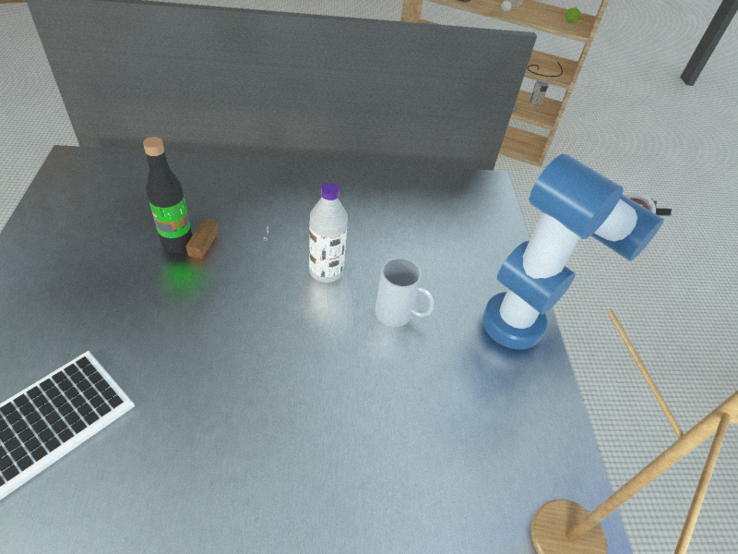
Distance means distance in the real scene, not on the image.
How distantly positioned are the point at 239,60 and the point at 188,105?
18.0 centimetres

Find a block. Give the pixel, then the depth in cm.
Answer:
(202, 238), 102.5 cm

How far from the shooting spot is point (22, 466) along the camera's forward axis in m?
0.726

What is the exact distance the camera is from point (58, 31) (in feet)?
3.767

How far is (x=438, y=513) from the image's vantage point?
2.466 feet

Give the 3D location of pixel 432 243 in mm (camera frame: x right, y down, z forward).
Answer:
(132, -70, 1114)

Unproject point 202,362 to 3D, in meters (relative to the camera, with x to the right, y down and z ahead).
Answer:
(-0.274, 0.140, 0.877)

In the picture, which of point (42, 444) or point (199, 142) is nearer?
point (42, 444)

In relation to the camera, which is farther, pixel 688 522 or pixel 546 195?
pixel 546 195

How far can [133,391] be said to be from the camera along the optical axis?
0.832 meters

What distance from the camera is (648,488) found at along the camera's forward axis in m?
1.599

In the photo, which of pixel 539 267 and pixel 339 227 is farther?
pixel 339 227

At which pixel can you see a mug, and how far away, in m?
(398, 297), 0.900 m

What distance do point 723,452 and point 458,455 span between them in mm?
1365

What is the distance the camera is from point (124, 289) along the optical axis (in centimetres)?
96.1

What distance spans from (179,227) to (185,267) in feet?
0.249

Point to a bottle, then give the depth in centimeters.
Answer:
(166,199), 93.4 centimeters

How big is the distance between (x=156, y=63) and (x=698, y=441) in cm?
123.6

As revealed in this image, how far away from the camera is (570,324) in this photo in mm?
1995

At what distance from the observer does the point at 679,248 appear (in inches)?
91.99
